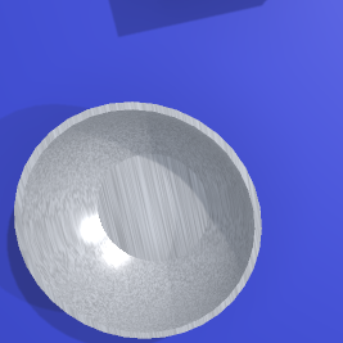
The vector from the bowl at (138, 220) to the surface at (137, 26) has a length of 3.6 inches.
The distance between the lens and the bowl at (138, 220) is 9.2 inches.
From where the picture was taken, the surface at (137, 26) is about 8.7 inches away.
The distance from the camera to the surface at (178, 185) is 8.9 inches.
Taking depth into account, the surface at (33, 45) and the surface at (227, 208) are 4.6 inches apart.
The Euclidean distance from the surface at (178, 185) to the surface at (300, 219) measures 2.5 inches.
Measured from the camera, the surface at (3, 304) is 10.1 inches away.
The surface at (300, 219) appears at a camera distance of 8.8 inches.
